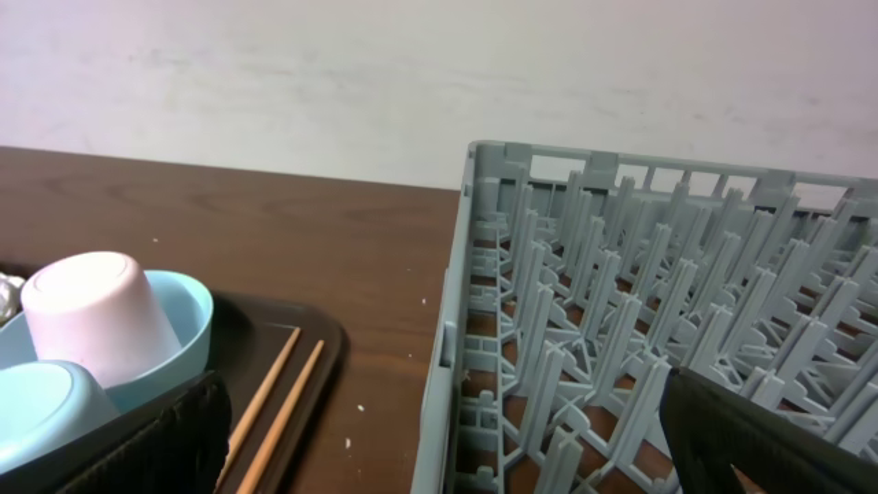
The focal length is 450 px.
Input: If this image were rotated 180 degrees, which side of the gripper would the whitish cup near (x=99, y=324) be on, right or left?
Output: right
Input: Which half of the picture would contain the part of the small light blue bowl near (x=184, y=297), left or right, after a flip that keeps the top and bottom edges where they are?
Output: right
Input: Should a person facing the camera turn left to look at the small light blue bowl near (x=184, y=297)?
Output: no
